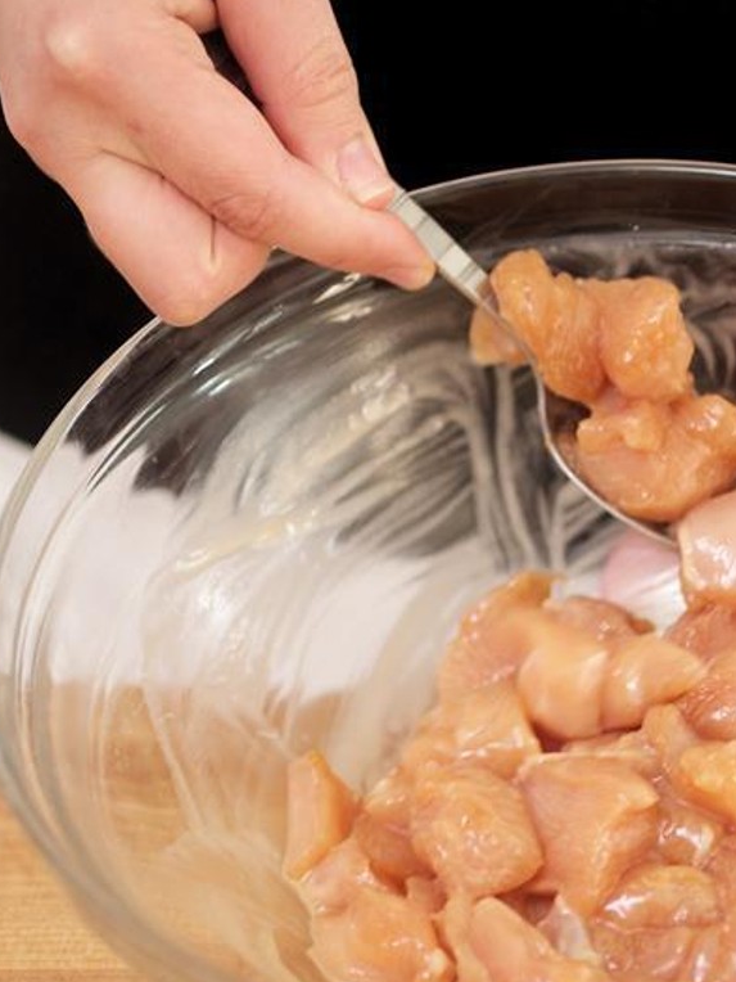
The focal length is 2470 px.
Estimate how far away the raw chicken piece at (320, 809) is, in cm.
56.8
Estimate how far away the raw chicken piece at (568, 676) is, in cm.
58.3
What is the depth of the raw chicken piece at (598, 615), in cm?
61.0
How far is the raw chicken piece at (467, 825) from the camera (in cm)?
54.2
